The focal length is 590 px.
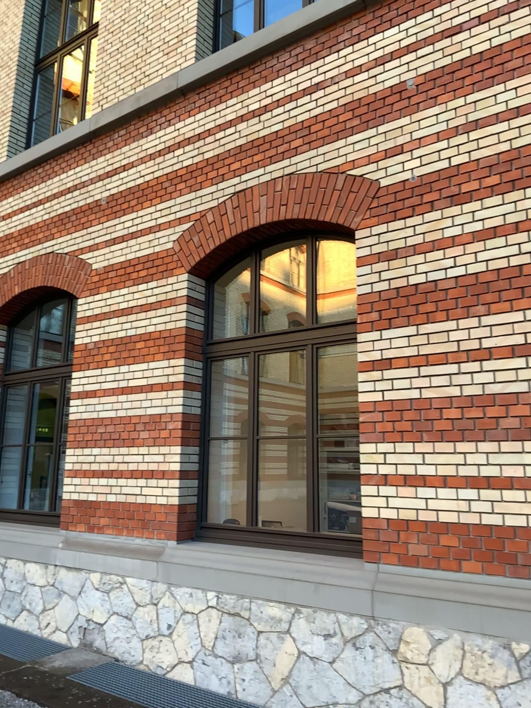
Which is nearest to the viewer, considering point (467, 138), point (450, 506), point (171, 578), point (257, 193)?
point (450, 506)

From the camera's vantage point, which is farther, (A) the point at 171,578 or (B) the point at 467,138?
(A) the point at 171,578

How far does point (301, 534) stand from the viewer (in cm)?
462

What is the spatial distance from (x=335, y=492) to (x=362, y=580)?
0.78m

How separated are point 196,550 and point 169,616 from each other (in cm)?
54

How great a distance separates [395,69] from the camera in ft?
14.5

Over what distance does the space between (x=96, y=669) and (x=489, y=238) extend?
13.8ft

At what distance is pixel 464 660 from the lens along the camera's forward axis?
10.9 ft

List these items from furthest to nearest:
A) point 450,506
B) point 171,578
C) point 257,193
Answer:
1. point 257,193
2. point 171,578
3. point 450,506

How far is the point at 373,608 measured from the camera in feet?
12.1

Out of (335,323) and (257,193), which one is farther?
(257,193)

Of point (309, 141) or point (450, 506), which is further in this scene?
point (309, 141)

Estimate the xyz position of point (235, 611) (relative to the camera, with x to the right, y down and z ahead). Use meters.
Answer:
(-0.21, 1.93, 4.28)

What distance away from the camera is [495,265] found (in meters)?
3.71

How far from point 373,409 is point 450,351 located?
651 mm

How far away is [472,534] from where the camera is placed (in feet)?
11.5

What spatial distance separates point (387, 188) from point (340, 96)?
0.99 m

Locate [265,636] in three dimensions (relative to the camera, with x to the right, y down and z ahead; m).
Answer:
(0.01, 2.02, 4.11)

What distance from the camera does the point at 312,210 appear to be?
15.2 feet

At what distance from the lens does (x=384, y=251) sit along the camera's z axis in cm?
420

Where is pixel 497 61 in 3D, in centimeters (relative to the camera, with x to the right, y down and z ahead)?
(155, -190, 391)

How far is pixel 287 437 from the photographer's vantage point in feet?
15.7

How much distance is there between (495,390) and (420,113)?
2.06 m
